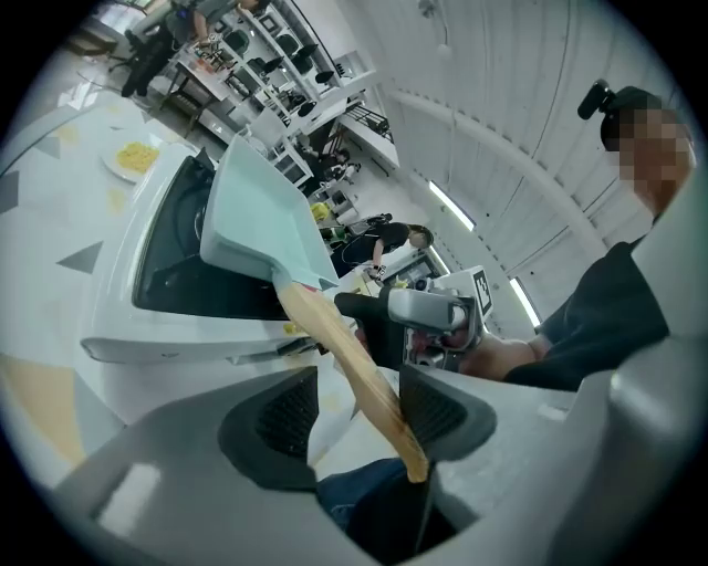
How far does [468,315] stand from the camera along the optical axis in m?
0.156

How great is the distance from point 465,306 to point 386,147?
5.435m

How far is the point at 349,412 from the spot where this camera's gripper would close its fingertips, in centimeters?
29.8

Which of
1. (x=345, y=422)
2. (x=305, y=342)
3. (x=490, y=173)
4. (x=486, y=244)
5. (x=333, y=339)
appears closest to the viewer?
(x=333, y=339)

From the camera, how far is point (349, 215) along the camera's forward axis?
5008 mm

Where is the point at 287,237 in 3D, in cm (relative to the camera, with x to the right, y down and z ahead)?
(-9.7, -6.8, 21.6)

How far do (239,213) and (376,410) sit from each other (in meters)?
0.207

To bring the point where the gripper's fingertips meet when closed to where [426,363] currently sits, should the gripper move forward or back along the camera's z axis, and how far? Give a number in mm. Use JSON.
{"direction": "forward", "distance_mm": 60}

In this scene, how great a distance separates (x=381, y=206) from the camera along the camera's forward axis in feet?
15.323

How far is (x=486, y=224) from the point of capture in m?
2.438

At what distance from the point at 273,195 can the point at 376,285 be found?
134.9 cm

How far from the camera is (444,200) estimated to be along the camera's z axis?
2555 mm

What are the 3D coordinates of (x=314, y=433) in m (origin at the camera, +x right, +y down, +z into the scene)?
(-0.067, 0.232, 0.207)

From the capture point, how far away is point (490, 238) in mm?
2522

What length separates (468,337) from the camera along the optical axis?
153 millimetres

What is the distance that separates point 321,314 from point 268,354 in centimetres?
17.0

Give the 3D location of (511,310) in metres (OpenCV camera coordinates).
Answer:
(3.308, 0.515, 2.829)

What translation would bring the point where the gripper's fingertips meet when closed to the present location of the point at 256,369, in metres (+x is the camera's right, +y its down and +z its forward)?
(-0.142, 0.057, 0.078)

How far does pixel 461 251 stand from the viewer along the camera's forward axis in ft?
13.005

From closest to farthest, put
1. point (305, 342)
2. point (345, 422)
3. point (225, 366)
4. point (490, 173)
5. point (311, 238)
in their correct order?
1. point (225, 366)
2. point (305, 342)
3. point (311, 238)
4. point (345, 422)
5. point (490, 173)

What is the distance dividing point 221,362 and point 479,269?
0.329 metres

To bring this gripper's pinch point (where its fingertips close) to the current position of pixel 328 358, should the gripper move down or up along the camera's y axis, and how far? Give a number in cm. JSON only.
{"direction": "down", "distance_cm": 10.7}

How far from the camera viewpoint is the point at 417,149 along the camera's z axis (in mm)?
2912

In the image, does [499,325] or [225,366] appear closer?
[225,366]

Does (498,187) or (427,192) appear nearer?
(498,187)

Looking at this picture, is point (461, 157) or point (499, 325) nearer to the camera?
point (461, 157)

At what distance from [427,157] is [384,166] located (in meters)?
2.311
